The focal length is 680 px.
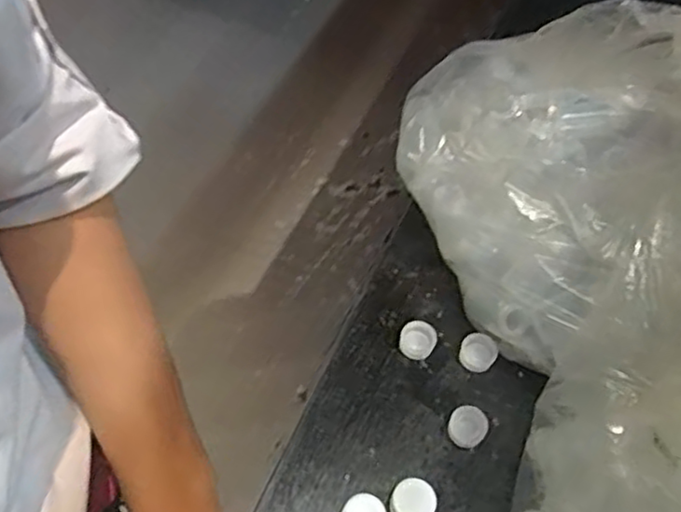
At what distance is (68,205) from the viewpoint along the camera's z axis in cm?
34.7

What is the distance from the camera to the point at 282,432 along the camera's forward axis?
132.7 cm

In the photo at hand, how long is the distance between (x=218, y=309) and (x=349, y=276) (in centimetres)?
29.7

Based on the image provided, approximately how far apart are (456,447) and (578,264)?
0.487 feet

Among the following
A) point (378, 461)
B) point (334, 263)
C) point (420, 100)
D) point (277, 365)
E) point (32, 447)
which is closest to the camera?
point (32, 447)

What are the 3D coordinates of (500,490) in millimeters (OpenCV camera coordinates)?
(104, 152, 441)

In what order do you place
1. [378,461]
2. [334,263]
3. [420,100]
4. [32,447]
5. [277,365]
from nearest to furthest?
[32,447]
[378,461]
[420,100]
[277,365]
[334,263]

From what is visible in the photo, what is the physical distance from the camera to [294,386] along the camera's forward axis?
136.6 centimetres

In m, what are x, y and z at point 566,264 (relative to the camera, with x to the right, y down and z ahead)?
(0.149, 0.006, 0.442)

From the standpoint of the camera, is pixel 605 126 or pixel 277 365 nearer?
pixel 605 126

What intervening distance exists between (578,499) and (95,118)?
13.67 inches

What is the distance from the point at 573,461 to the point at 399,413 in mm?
121

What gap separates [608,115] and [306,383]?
37.37 inches

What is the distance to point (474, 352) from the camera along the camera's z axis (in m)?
0.496

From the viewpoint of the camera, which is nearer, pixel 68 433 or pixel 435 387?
pixel 68 433

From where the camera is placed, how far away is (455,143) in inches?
20.01

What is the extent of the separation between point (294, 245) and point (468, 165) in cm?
113.5

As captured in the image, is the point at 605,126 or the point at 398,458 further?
the point at 605,126

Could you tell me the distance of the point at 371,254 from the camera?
4.998 ft

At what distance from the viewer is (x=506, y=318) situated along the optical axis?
47.1cm

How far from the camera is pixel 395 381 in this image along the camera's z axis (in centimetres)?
48.8

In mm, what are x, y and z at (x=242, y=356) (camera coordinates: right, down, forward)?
(-200, 205, 1387)

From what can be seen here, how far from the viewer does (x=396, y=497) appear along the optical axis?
38.8 cm
